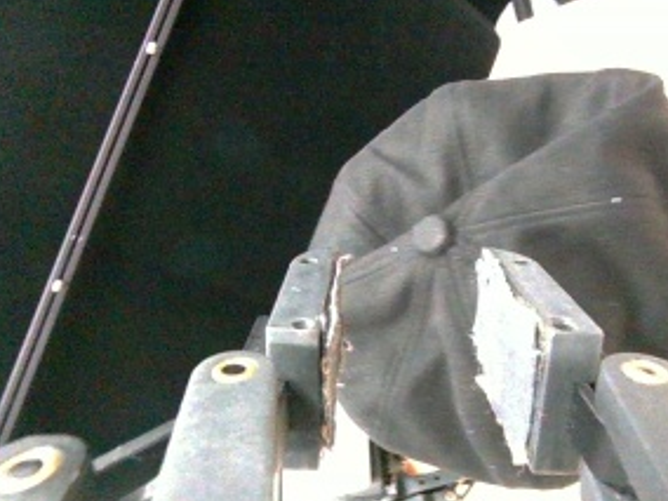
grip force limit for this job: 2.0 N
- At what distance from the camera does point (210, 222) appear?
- 1.171 m
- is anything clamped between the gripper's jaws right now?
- no, the jaws are open
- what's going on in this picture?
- an open gripper with ragged pads is over a dark grey cap, with a black surface to the left and a bright white area behind.
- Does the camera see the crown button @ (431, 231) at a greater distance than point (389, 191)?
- No
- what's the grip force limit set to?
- the grip force limit is 2.0 N.
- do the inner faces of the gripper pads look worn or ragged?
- yes, they look ragged
